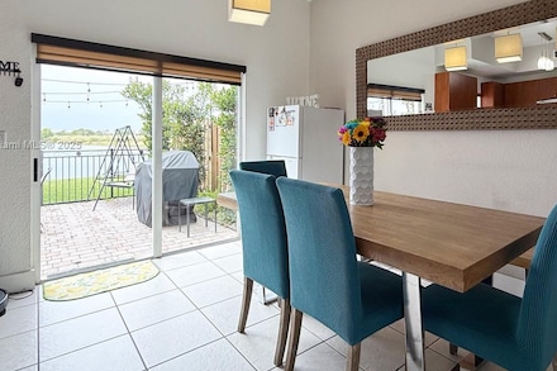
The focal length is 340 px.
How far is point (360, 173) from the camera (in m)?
2.15
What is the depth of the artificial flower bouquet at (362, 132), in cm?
213.3
